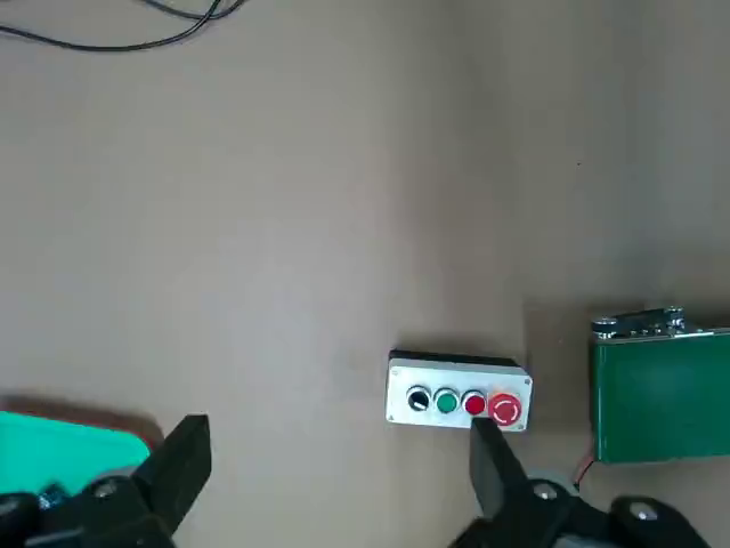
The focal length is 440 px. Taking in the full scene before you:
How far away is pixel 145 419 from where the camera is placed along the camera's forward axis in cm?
60.8

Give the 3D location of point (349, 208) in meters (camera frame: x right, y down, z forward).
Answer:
(-0.022, -0.092, 0.566)

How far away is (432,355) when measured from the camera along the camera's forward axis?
0.58m

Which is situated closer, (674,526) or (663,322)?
(674,526)

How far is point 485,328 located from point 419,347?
0.298 feet

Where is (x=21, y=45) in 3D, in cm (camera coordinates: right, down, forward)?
(-42.9, -29.2, 54.7)

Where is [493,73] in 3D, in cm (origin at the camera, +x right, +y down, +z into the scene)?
(15.5, -25.4, 54.1)

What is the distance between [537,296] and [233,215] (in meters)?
0.41

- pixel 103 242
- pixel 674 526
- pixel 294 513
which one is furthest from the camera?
pixel 294 513

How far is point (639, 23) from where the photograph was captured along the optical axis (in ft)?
1.74

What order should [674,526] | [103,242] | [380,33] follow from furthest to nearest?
[103,242] > [380,33] > [674,526]

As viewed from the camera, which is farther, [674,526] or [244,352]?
[244,352]

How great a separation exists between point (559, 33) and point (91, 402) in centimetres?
77.6

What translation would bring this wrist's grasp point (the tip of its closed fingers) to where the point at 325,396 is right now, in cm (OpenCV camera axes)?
(-4.8, 10.7, 44.4)

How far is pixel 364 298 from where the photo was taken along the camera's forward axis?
581mm

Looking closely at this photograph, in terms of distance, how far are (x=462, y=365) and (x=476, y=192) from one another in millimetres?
218

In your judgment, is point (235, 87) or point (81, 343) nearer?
point (235, 87)

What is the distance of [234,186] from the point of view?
565mm

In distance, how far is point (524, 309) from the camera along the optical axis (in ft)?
1.90

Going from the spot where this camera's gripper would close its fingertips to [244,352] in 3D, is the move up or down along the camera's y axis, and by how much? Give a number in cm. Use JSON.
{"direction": "down", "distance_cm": 4.6}

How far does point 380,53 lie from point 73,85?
1.270 feet

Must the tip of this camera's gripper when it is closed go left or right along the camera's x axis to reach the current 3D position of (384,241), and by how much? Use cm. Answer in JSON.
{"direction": "right", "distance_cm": 3.1}

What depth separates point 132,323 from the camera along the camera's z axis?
591 mm

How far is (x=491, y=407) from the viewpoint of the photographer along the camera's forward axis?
509 millimetres

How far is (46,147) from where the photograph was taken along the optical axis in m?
0.56

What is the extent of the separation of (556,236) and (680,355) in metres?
0.20

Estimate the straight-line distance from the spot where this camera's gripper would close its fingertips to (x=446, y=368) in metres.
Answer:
0.40
